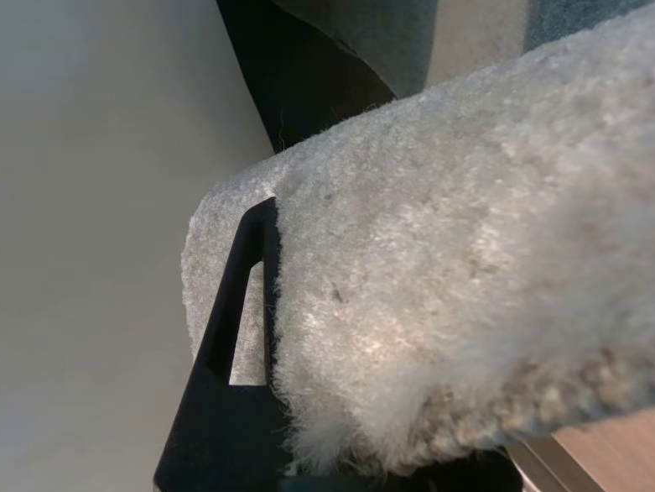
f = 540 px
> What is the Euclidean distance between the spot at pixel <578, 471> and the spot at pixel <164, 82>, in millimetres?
660
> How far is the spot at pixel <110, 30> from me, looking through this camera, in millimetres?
190
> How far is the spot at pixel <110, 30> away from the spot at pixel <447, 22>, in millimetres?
192
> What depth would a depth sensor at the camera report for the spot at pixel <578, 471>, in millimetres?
669
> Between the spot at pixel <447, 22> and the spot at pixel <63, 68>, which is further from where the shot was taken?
spot at pixel <447, 22>
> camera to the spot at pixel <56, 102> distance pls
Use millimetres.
195
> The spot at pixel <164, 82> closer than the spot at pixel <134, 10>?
no
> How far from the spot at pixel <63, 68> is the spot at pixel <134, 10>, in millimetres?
34
